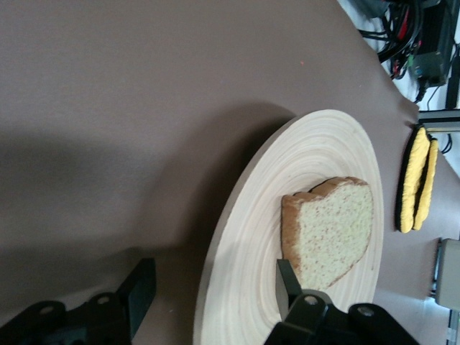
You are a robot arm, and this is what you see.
TCP lateral offset to the plate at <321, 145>:
9.5 cm right.
gripper-frame offset to the bread at <326, 221>:
10.3 cm right, then 0.8 cm up, then 11.2 cm forward.
TCP approach distance the plate:
10.7 cm.
